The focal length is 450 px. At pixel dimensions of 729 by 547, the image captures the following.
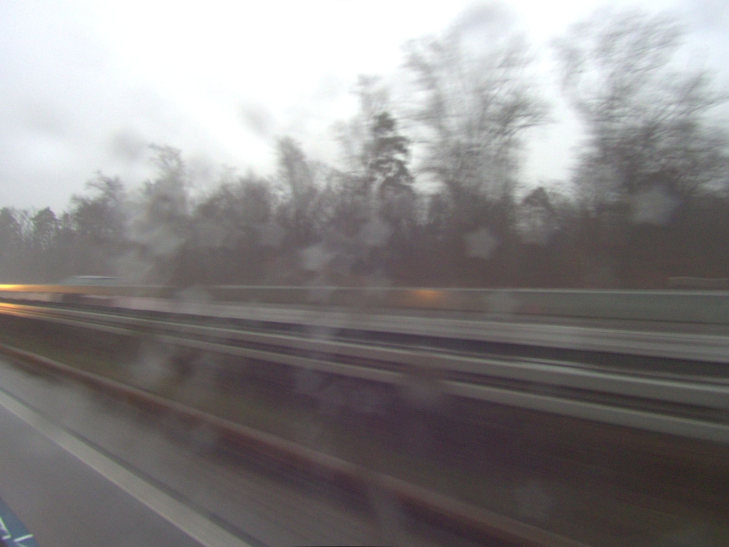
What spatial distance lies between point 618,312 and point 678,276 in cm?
39

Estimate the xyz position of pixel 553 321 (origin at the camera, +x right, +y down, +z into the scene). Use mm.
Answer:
(1376, 338, 3379)

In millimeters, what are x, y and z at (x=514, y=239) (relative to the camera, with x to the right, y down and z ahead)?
(9870, -2178, 30406)

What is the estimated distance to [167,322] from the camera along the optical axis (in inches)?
285

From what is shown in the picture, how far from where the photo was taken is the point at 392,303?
422cm

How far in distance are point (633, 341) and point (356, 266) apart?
240 centimetres

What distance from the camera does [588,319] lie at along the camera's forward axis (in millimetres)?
3209

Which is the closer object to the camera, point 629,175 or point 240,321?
point 240,321

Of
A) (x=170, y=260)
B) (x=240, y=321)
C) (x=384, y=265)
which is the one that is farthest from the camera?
(x=170, y=260)

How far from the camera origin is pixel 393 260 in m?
4.28

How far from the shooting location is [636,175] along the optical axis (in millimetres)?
27634

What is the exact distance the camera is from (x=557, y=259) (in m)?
29.8

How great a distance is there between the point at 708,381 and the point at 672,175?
30043 mm

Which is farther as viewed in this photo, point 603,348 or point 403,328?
point 403,328

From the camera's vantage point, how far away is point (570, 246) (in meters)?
29.1

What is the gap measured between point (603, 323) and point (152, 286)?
690 centimetres

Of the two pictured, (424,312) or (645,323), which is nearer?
(645,323)

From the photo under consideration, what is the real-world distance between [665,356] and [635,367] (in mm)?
207

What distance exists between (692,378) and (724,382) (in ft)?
1.01

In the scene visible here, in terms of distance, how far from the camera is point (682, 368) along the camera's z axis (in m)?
3.39

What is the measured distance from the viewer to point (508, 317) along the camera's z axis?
3.51m

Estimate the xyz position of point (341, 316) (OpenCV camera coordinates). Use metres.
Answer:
(-0.24, 0.43, 4.61)

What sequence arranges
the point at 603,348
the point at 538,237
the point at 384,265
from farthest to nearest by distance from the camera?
the point at 538,237
the point at 384,265
the point at 603,348
